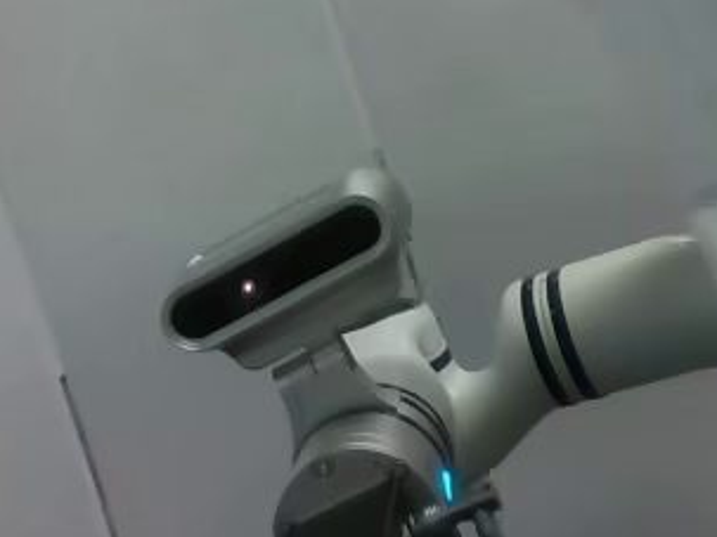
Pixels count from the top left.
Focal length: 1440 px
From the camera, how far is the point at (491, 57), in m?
1.456 m
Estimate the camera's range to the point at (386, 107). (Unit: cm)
145.3 cm
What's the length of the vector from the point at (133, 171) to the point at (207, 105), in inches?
3.9 in
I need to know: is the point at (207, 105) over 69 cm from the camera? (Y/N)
Y
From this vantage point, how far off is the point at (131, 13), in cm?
142.7 cm
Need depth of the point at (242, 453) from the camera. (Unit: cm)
139.3 cm
